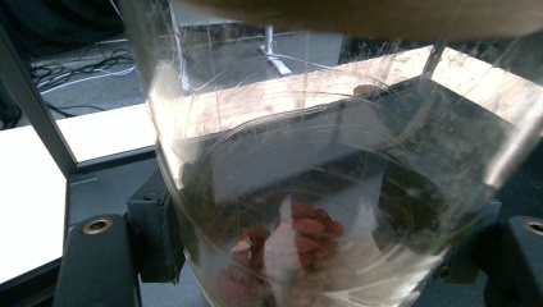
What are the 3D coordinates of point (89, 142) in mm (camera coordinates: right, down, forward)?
(-163, -10, 246)

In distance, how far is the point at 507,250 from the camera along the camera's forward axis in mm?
63

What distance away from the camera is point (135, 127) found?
266 mm

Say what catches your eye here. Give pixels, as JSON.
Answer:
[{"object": "clear glass jar", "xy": [320, 192]}]

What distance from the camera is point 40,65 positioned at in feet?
5.78

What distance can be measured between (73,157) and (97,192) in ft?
0.11

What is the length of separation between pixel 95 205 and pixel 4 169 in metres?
0.10

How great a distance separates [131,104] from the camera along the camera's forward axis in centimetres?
148.8

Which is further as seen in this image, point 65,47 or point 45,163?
point 65,47

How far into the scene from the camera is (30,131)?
0.25m

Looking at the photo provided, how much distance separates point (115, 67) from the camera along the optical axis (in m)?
1.78

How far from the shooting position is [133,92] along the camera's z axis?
1.57 m

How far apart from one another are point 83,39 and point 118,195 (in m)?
2.10

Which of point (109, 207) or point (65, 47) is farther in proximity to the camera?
point (65, 47)

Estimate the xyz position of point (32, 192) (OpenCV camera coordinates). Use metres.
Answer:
(-0.173, 0.028, 0.199)

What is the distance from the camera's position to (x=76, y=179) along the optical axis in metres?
0.20

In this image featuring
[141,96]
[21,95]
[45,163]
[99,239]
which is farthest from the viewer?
[141,96]

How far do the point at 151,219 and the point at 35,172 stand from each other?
8.27 inches
